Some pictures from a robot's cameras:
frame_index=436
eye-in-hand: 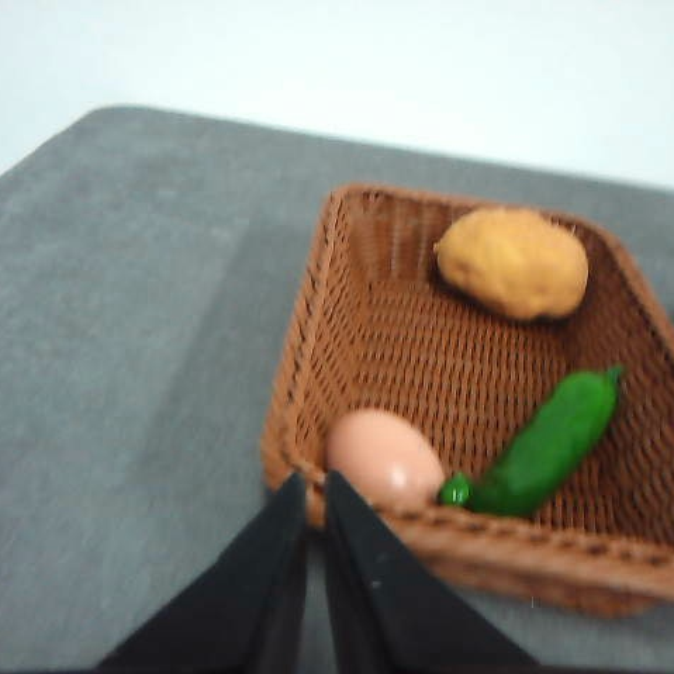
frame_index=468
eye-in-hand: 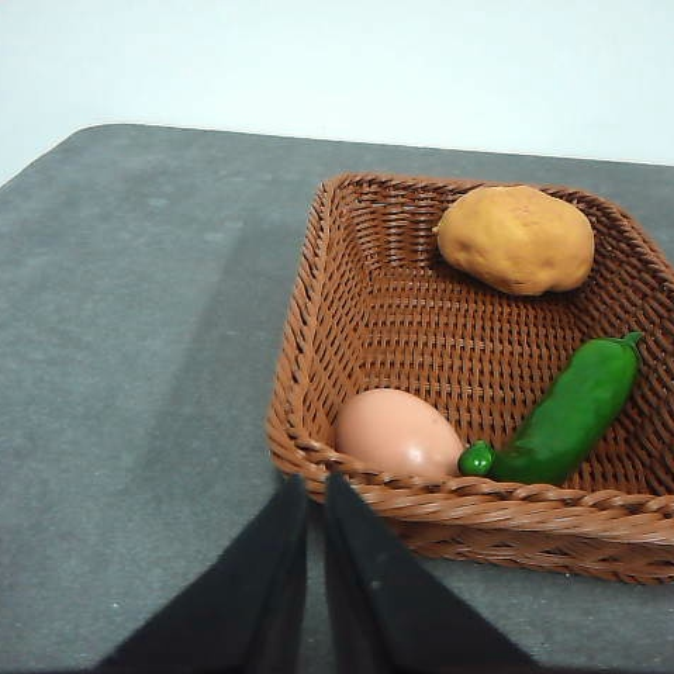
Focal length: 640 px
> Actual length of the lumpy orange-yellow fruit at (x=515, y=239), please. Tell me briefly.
I'd guess 0.092 metres.
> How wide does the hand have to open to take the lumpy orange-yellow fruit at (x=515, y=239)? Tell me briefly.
Roughly 0.065 metres.
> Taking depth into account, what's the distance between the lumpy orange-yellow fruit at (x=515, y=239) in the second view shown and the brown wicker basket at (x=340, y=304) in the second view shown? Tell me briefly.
The distance is about 0.116 metres.
